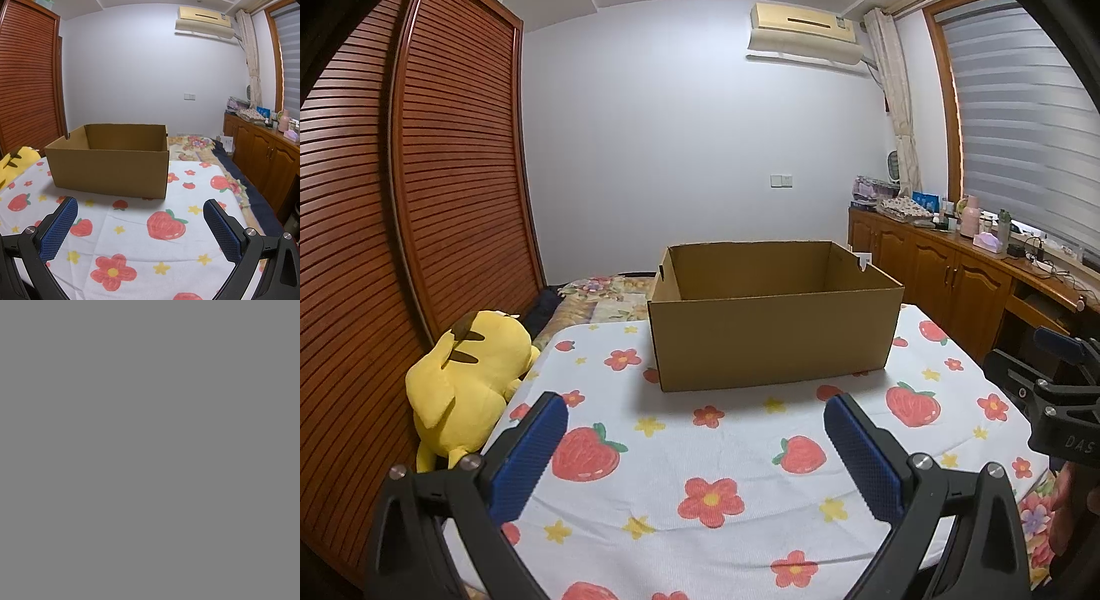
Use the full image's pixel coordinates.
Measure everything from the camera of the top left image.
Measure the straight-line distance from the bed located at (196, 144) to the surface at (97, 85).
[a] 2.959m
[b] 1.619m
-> b
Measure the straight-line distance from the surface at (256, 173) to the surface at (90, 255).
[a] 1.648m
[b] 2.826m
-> a
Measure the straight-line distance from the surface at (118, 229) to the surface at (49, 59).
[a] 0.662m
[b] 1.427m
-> b
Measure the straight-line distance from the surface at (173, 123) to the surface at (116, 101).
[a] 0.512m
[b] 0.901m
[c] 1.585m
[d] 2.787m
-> b
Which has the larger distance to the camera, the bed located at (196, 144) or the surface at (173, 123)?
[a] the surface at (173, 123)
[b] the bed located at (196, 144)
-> a
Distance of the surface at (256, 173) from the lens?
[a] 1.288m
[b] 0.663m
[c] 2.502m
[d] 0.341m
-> a
